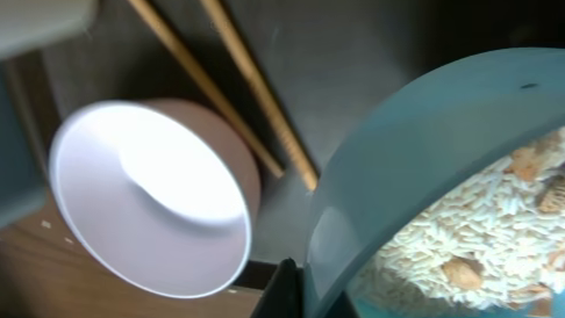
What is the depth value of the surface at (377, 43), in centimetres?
17.7
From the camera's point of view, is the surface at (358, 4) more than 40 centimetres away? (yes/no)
No
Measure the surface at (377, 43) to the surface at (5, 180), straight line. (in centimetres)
26.5
